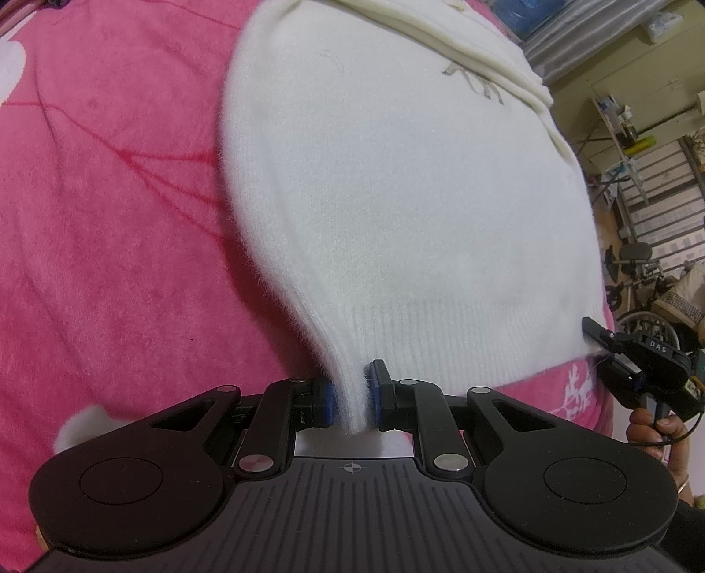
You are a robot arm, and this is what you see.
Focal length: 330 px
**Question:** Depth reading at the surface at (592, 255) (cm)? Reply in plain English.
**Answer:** The surface at (592, 255) appears at a camera distance of 32.5 cm.

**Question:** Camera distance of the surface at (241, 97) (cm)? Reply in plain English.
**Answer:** The distance from the camera to the surface at (241, 97) is 14.9 cm.

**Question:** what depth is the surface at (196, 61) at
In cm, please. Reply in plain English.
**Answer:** From the viewpoint of this photo, the surface at (196, 61) is 15.0 cm away.

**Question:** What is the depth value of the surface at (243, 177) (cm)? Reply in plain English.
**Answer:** The z-distance from the camera to the surface at (243, 177) is 13.8 cm.

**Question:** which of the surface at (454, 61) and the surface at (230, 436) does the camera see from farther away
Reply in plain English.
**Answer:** Given the surface at (454, 61) and the surface at (230, 436), the farther one from the lens is the surface at (454, 61).

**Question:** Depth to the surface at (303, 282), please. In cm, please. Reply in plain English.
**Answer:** The depth of the surface at (303, 282) is 12.3 cm.

